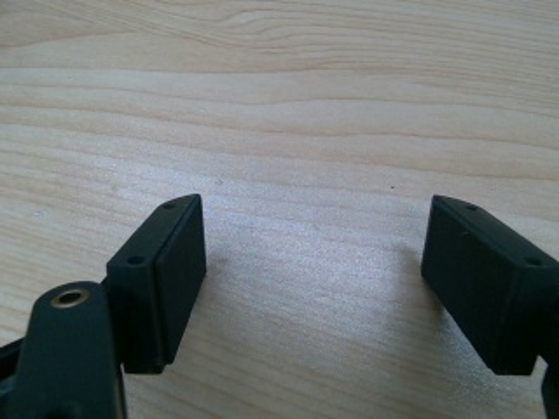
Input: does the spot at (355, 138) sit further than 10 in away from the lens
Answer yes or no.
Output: no
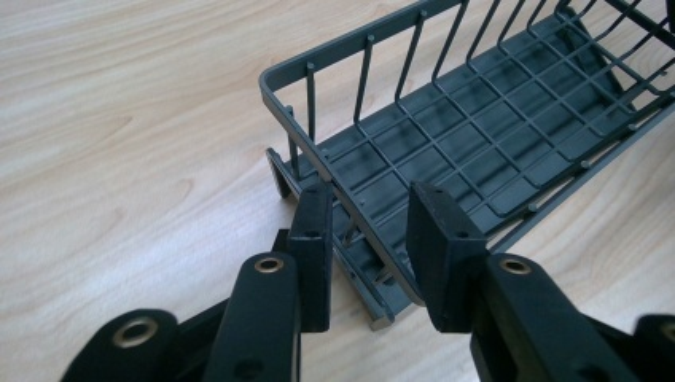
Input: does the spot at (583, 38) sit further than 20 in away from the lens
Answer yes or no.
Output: no
